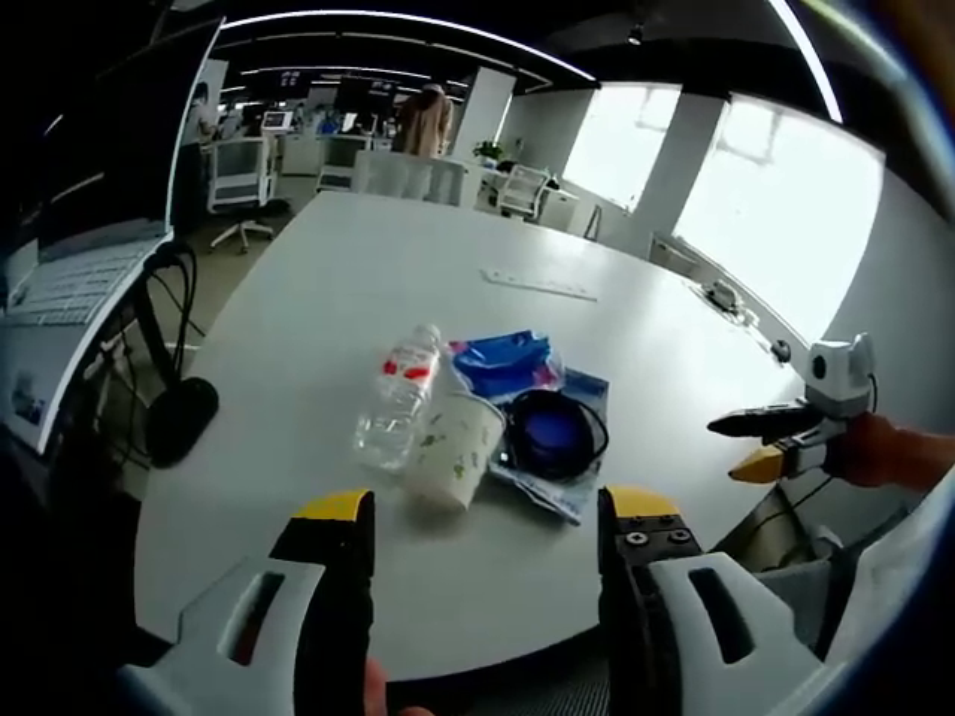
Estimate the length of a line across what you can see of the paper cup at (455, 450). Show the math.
True size ≈ 5.2 cm
Opposite edges: (422, 435), (486, 464)
Apparent size = √((486 − 422)² + (464 − 435)²) = 70 px
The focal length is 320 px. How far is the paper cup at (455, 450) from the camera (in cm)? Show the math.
Distance from the camera = focal length × true size ÷ apparent size = 320 × 5.2 ÷ 70 = 23.8 cm
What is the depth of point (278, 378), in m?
0.28
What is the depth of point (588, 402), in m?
0.38
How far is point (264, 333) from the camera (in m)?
0.31
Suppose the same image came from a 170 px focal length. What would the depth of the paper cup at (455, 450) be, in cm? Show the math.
Distance from the camera = focal length × true size ÷ apparent size = 170 × 5.2 ÷ 70 = 12.6 cm
